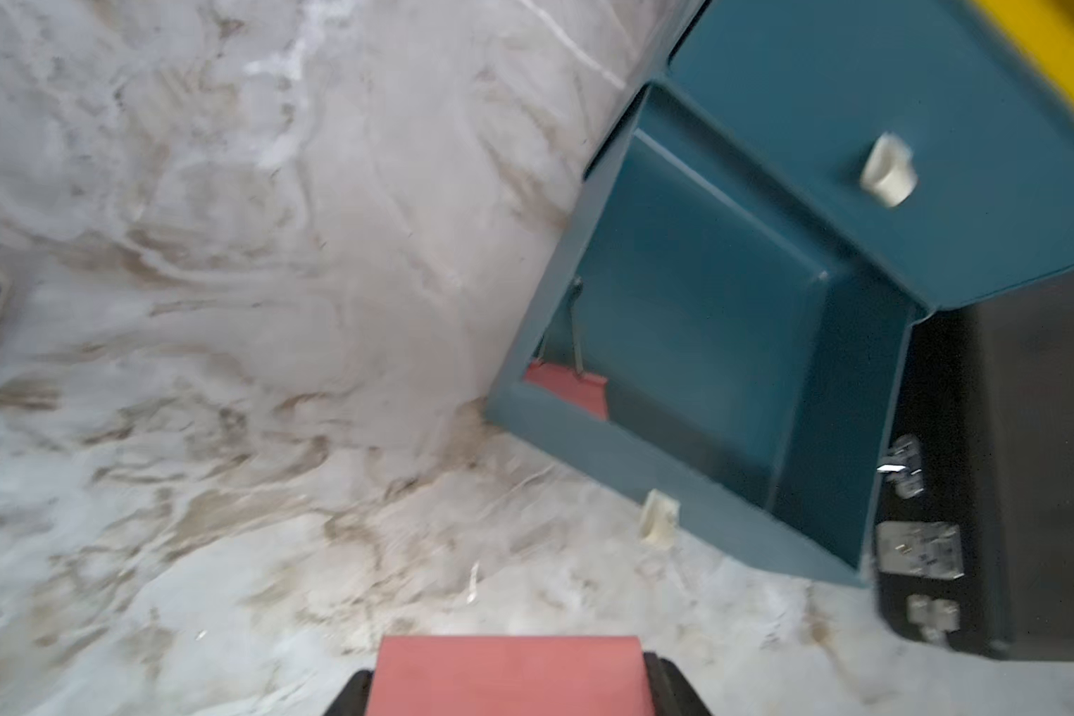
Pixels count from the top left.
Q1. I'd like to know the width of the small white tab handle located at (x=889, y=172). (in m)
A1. 0.021

